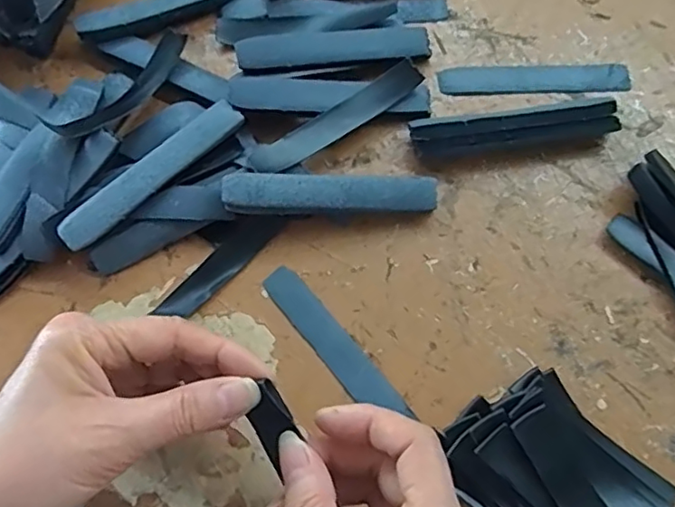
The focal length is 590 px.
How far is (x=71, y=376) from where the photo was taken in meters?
0.235

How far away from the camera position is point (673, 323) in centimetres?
31.5

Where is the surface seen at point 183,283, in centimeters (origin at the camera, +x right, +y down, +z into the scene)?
(-8.6, 1.7, 33.0)

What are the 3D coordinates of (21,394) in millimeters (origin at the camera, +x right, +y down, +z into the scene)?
(-122, 54, 229)

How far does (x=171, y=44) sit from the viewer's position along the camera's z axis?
36.1 centimetres

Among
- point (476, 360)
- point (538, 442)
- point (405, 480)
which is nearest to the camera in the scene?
point (405, 480)

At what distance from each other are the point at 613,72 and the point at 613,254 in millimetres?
119

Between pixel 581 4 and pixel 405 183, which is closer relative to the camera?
pixel 405 183

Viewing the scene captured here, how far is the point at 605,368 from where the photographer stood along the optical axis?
30.9cm

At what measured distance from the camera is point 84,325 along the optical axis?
24.5 cm

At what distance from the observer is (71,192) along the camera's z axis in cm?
32.7

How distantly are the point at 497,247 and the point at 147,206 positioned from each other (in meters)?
0.195

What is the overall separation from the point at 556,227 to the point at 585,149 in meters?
0.055

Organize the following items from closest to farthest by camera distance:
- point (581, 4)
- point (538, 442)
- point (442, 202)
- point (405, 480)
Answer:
1. point (405, 480)
2. point (538, 442)
3. point (442, 202)
4. point (581, 4)

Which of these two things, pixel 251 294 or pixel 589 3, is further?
pixel 589 3

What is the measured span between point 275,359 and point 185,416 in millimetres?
85

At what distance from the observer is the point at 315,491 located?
0.231 m

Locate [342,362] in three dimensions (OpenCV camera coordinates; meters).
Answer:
(0.003, 0.058, 0.315)

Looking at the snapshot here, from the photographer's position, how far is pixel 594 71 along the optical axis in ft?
1.211

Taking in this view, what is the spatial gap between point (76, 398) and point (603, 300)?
0.263 metres

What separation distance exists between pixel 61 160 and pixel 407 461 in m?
0.246

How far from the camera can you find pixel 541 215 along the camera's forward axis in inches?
13.36
